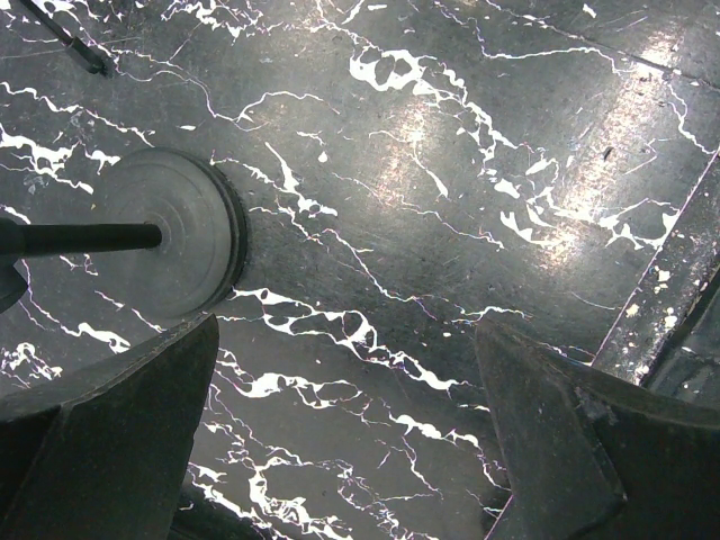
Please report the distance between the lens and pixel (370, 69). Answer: approximately 26 cm
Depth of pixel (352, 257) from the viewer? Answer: approximately 28 cm
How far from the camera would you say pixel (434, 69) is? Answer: approximately 25 cm
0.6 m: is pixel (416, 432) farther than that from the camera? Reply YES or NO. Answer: NO
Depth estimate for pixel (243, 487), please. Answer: approximately 32 cm
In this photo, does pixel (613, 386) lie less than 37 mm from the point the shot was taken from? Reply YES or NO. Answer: NO
